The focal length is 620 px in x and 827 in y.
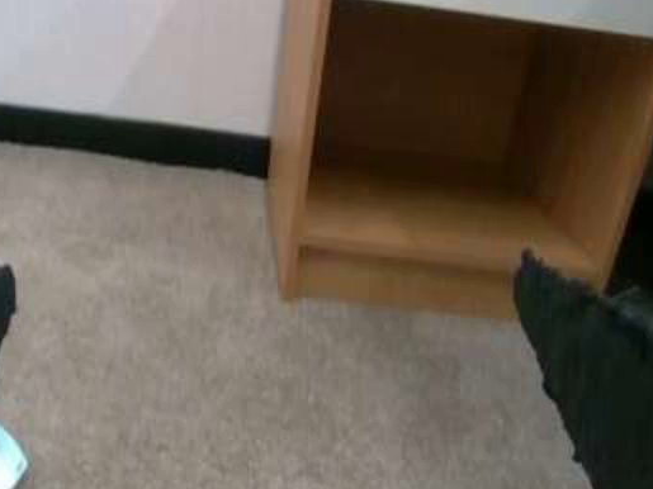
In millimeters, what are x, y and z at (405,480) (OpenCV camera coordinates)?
(70, 162, 576)

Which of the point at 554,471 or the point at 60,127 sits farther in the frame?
the point at 60,127

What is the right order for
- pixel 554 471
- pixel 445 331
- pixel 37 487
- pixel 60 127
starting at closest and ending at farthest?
1. pixel 37 487
2. pixel 554 471
3. pixel 445 331
4. pixel 60 127

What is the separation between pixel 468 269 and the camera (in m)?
0.794

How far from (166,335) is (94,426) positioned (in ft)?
0.468

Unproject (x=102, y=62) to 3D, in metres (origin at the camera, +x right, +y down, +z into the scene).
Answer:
(-0.355, -0.218, 0.948)

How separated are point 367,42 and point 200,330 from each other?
1.559ft

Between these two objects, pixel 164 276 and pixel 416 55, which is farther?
pixel 416 55

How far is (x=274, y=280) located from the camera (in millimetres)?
801

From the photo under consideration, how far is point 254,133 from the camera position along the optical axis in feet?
3.371

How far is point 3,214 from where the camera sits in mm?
784

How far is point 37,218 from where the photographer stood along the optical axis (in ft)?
2.613

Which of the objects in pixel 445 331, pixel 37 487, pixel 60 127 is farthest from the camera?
pixel 60 127

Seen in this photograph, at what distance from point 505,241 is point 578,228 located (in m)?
0.104

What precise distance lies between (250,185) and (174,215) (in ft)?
0.524

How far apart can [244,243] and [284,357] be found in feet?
0.696

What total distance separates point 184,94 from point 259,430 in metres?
0.538

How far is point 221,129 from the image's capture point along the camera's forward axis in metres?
1.016

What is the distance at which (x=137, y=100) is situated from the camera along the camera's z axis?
97.7cm

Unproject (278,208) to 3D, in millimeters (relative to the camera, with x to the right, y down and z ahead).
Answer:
(-67, -36, 847)

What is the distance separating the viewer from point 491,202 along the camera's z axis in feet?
3.069

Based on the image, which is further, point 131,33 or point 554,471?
point 131,33

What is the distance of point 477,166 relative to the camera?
1.048m
